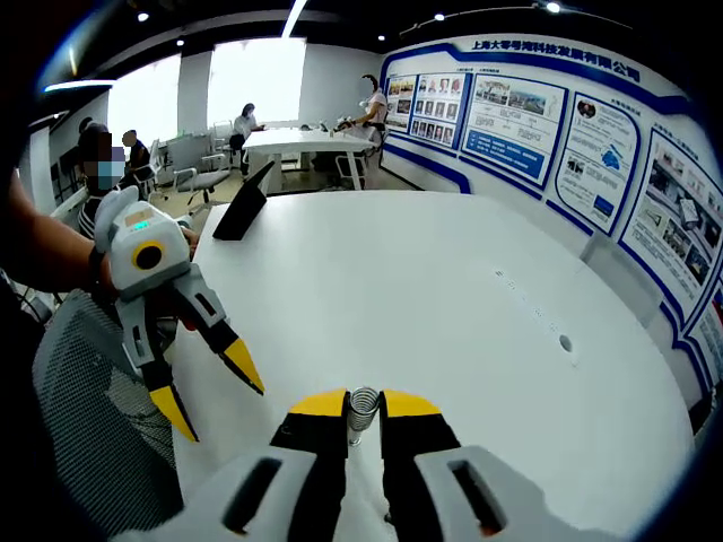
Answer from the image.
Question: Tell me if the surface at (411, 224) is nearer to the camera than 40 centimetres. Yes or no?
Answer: no

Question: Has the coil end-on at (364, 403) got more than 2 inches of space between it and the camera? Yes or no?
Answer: yes

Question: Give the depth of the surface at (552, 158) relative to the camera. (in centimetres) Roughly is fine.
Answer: ~141 centimetres

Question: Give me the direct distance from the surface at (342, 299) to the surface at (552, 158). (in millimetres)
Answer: ~2267 millimetres

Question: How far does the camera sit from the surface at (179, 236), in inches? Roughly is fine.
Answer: ~6 inches

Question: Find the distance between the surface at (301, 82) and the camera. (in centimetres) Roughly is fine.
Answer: ~305 centimetres

